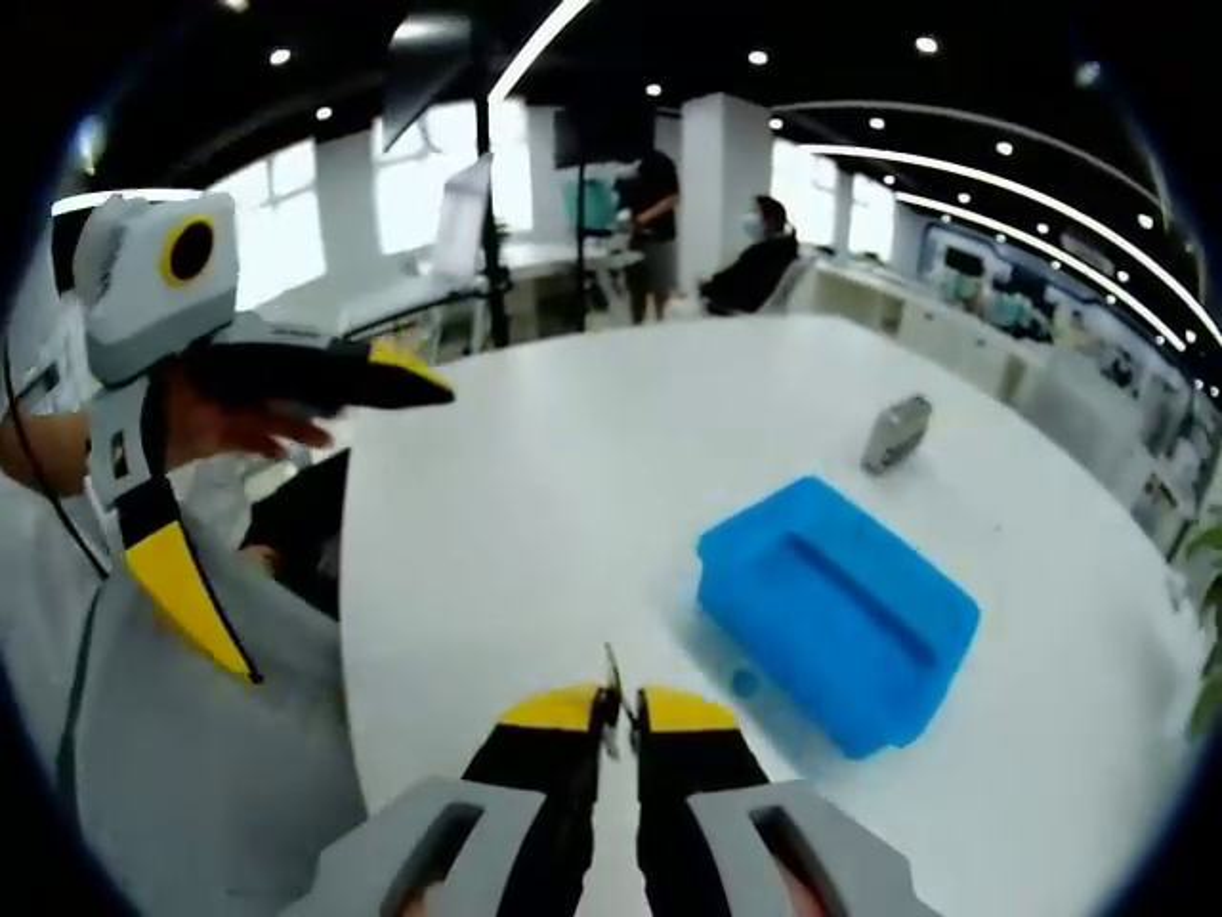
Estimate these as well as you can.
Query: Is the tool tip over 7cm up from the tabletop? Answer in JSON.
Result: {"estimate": true}
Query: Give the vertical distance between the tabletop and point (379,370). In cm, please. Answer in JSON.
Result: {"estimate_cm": 16.9}
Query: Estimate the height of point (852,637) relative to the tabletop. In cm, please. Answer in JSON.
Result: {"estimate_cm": 0.0}
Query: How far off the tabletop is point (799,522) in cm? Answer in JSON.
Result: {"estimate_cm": 2.0}
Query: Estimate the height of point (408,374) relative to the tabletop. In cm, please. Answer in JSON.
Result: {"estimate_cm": 16.2}
